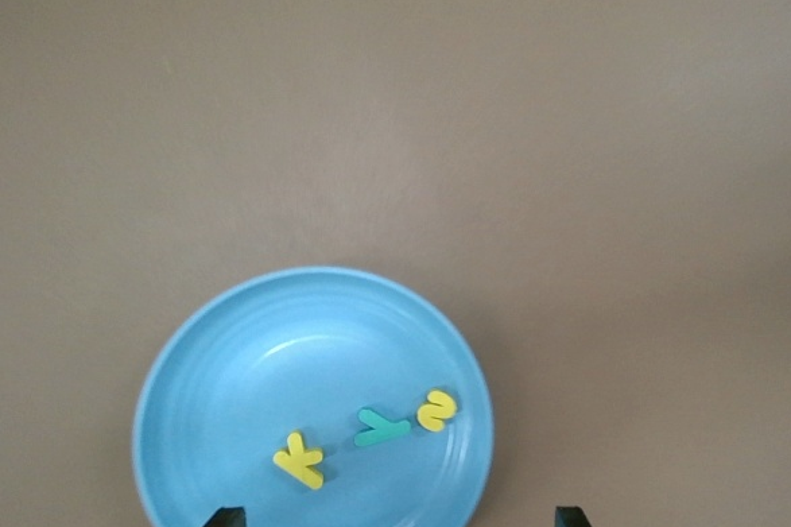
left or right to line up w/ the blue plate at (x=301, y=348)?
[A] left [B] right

A

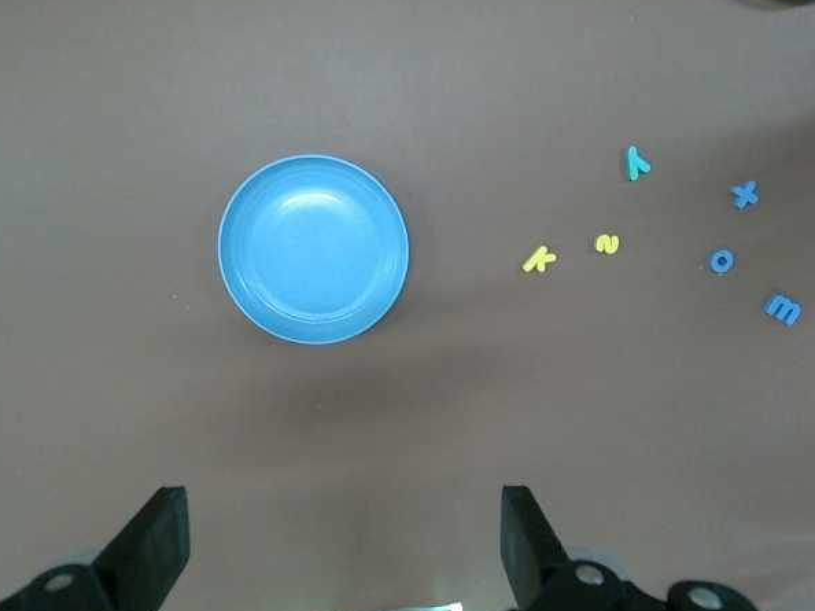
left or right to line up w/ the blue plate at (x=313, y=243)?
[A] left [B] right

A

